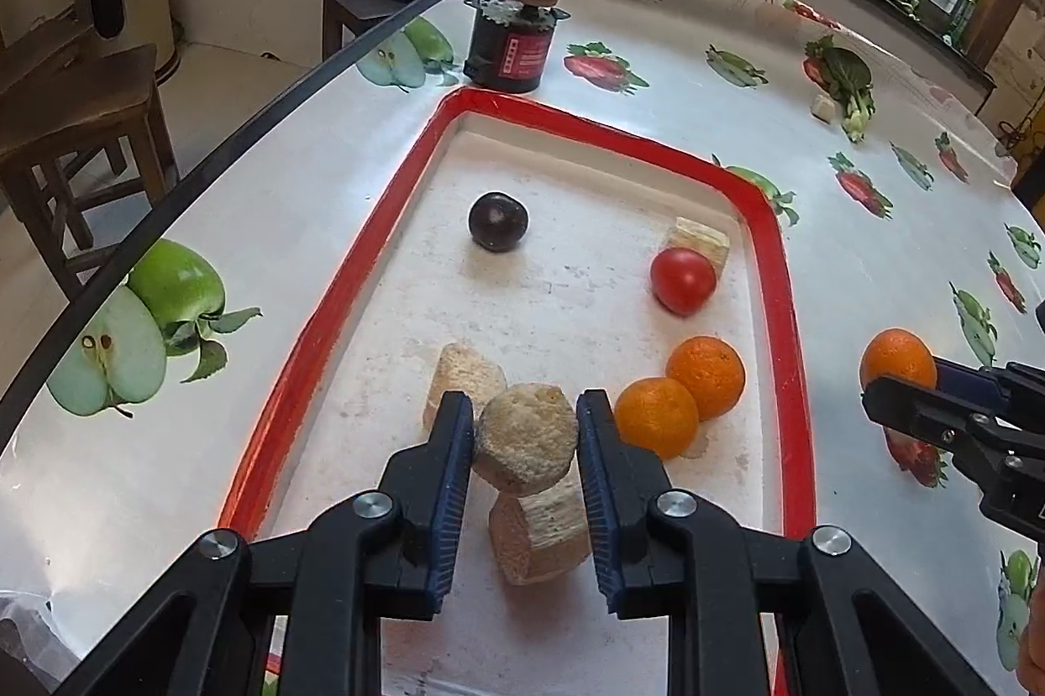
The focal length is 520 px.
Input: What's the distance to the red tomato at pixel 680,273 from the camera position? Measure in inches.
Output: Somewhere near 9.5 in.
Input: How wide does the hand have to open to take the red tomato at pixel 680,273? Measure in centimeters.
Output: Somewhere near 3.3 cm.
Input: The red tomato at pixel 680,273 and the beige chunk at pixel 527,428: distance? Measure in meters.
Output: 0.152 m
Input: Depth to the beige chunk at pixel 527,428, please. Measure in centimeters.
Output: 11.2 cm, roughly.
